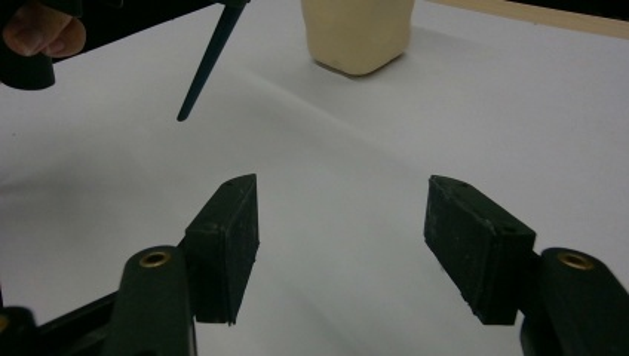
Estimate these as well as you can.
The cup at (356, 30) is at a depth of 26.4 cm.
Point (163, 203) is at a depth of 22.3 cm.
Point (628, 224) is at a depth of 17.1 cm.
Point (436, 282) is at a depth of 16.3 cm.
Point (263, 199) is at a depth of 21.5 cm.
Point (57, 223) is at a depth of 22.3 cm.
